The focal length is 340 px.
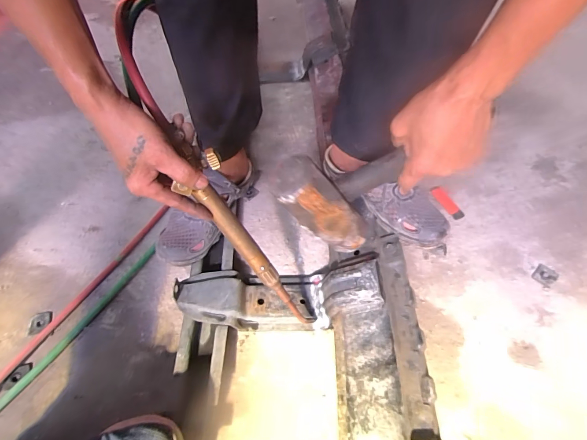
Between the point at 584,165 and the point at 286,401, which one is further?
the point at 584,165

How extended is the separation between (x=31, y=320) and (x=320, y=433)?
506mm

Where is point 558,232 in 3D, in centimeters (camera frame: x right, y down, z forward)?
(49.8, 2.5, 67.2)

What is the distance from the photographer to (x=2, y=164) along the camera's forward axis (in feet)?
2.441

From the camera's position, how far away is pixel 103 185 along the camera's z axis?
73.1cm

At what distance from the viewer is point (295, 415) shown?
0.505 meters

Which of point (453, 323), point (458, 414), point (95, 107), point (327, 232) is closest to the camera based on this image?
point (95, 107)

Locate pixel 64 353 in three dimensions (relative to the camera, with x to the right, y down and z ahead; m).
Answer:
(-0.369, 0.216, 0.529)

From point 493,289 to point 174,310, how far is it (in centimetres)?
55.0

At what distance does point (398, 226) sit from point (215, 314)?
0.321 metres

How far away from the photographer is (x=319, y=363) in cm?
54.3

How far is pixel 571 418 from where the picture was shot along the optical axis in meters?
0.505

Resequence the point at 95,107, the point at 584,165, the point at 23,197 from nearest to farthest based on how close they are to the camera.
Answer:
the point at 95,107 → the point at 23,197 → the point at 584,165

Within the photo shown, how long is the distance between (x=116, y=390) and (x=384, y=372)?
398 mm

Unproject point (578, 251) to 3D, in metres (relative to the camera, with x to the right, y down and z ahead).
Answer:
(0.517, 0.058, 0.650)

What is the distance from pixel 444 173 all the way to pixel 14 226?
0.778 metres

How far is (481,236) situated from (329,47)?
0.571 metres

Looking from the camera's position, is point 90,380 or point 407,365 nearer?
point 407,365

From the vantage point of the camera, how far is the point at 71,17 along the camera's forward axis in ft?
0.944

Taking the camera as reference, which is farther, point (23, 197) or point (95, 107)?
point (23, 197)

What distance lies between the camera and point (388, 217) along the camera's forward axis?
56.1 centimetres

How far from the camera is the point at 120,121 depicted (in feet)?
1.038

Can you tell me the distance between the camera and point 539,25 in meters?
0.291
